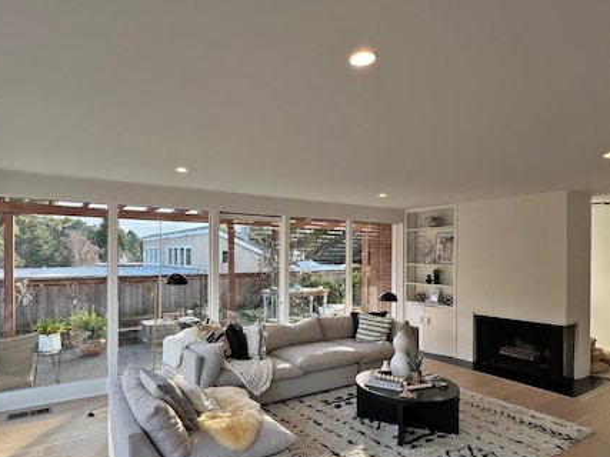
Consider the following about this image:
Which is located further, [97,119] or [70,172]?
[70,172]

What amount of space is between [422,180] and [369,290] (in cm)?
300

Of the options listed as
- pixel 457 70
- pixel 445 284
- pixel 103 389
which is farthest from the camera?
pixel 445 284

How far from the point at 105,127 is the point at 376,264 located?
5479mm

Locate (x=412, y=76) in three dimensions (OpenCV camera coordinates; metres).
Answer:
(0.51, -0.73, 2.04)

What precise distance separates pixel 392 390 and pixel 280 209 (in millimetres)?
3330

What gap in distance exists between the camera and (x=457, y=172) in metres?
4.23

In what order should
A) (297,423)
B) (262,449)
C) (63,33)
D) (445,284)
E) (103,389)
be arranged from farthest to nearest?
(445,284), (103,389), (297,423), (262,449), (63,33)

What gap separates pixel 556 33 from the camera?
170cm

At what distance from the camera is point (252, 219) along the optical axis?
19.2 ft

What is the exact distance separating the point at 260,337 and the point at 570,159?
3.47 metres

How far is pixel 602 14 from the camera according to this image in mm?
1586

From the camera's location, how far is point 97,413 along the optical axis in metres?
3.79

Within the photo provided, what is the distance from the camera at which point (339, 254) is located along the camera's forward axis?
22.6 feet

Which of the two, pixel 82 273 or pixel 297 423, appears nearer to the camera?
pixel 297 423

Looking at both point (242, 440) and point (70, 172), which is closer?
point (242, 440)

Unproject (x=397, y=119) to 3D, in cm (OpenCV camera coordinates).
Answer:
(58, -68, 264)

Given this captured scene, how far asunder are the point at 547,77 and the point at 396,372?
8.78 feet

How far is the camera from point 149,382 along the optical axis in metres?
2.50

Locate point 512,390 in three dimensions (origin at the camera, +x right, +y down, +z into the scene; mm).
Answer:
(2497, 1994, 4820)

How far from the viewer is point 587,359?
17.8 feet

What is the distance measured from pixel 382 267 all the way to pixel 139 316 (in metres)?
4.38

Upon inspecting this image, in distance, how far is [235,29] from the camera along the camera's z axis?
5.27ft
